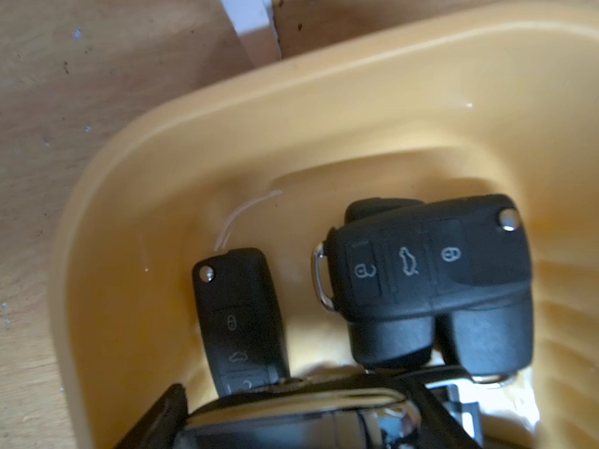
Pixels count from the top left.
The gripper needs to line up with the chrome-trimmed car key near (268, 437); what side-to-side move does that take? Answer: Left 0.5cm.
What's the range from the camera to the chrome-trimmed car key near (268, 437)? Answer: 6.6cm.
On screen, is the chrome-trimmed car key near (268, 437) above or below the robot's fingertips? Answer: Below.
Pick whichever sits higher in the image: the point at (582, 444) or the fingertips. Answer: The fingertips.
